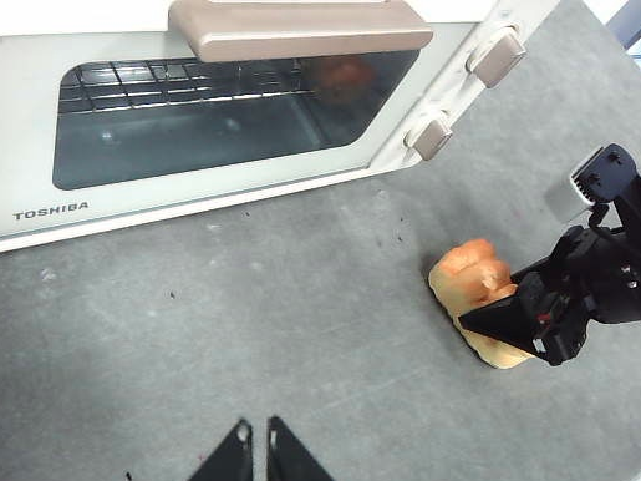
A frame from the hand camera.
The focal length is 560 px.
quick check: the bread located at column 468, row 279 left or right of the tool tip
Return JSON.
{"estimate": "right"}

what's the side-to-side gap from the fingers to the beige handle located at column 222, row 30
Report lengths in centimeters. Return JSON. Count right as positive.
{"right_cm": -1.5}

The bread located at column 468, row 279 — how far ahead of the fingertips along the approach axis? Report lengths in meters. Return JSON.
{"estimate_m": 0.309}

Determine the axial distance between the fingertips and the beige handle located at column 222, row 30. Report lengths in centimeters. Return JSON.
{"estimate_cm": 13.2}

